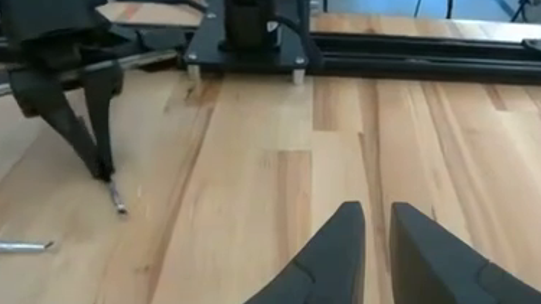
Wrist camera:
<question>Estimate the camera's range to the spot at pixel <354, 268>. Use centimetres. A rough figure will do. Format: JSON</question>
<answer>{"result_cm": 7}</answer>
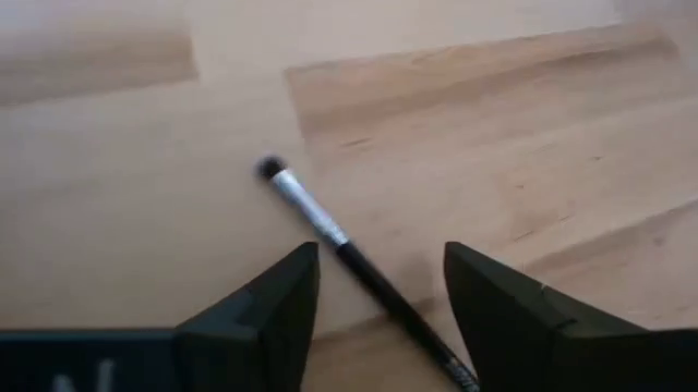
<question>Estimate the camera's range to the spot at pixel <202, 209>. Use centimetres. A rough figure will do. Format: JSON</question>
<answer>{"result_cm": 11}</answer>
